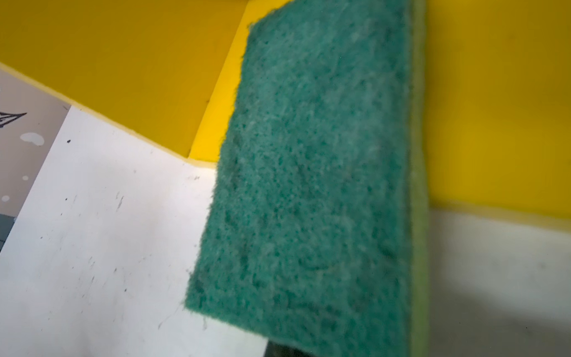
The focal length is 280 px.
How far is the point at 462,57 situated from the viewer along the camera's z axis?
0.282 ft

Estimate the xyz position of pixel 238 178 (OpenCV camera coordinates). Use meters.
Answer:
(-0.016, 0.000, 0.099)

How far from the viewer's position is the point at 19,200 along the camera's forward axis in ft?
1.412

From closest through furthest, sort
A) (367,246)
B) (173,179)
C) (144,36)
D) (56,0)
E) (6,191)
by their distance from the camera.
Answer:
1. (367,246)
2. (56,0)
3. (144,36)
4. (173,179)
5. (6,191)

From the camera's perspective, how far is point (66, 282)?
0.726 feet

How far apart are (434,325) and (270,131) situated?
73 mm

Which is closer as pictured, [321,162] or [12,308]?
[321,162]

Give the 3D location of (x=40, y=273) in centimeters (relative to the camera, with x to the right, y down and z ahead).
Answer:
(-22.7, 8.2, 26.0)

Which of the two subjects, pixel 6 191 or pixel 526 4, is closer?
pixel 526 4

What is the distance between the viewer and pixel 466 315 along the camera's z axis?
0.074 metres

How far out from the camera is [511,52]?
3.09 inches

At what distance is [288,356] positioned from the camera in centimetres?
7.7

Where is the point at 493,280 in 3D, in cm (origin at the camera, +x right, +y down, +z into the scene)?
(5.4, 2.5, 7.3)

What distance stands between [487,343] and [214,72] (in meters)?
0.163

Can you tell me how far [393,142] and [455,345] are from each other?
0.053 metres

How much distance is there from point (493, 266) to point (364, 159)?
1.73 inches

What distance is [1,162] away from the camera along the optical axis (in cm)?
41.1

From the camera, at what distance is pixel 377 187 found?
0.222ft

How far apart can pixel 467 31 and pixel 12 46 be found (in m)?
0.156

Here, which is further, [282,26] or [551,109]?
[282,26]

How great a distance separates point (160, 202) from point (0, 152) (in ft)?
1.343

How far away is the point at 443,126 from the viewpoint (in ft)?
0.272

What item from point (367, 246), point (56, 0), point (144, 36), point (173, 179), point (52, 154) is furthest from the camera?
point (52, 154)
